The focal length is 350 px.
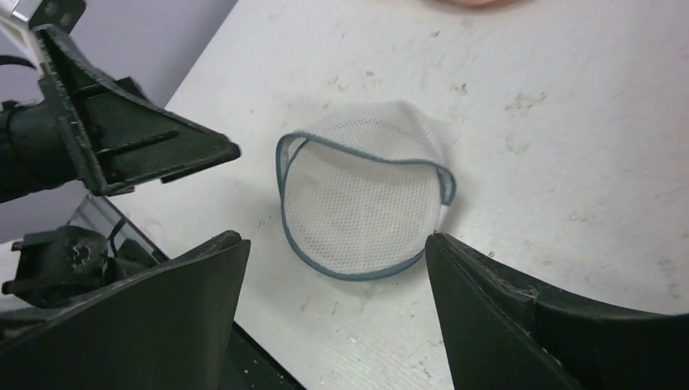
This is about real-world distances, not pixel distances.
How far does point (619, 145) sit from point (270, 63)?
1.545 ft

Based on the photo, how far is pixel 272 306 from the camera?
389 mm

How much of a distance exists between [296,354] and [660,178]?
0.354m

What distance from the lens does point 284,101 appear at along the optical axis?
0.512 meters

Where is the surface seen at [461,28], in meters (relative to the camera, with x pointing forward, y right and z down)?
(0.421, 0.143, -0.200)

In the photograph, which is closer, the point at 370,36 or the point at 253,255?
the point at 253,255

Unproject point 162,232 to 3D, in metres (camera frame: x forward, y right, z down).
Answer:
(0.523, -0.267, 0.057)

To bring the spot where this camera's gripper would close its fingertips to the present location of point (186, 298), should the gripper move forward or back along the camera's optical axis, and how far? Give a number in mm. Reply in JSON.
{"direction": "back", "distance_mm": 56}

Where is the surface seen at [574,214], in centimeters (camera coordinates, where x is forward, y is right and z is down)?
(29.2, 19.5, 1.7)

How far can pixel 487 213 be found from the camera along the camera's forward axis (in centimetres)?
32.5

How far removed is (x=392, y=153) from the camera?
32.8 centimetres

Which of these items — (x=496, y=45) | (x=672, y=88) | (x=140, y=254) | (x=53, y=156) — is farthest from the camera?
(x=140, y=254)

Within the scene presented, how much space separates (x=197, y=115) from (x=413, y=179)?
432 millimetres

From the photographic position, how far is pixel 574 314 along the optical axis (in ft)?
0.192

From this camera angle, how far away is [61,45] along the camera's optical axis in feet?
0.664

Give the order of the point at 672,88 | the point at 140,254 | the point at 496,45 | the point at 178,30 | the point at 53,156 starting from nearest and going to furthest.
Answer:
the point at 53,156
the point at 672,88
the point at 496,45
the point at 140,254
the point at 178,30

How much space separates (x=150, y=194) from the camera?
574mm

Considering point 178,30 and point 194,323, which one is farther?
point 178,30

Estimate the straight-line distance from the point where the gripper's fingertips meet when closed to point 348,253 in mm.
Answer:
183

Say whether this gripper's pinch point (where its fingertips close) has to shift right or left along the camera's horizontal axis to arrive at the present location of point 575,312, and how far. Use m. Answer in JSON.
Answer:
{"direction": "right", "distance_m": 0.044}

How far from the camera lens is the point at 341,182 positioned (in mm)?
355

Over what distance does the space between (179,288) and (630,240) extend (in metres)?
0.319

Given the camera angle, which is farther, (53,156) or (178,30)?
(178,30)

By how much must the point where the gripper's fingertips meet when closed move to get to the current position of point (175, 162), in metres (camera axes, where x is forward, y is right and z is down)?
(0.081, -0.106, -0.039)

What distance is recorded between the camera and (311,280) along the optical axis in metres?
0.380

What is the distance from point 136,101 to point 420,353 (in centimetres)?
29.1

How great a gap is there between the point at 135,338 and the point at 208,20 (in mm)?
769
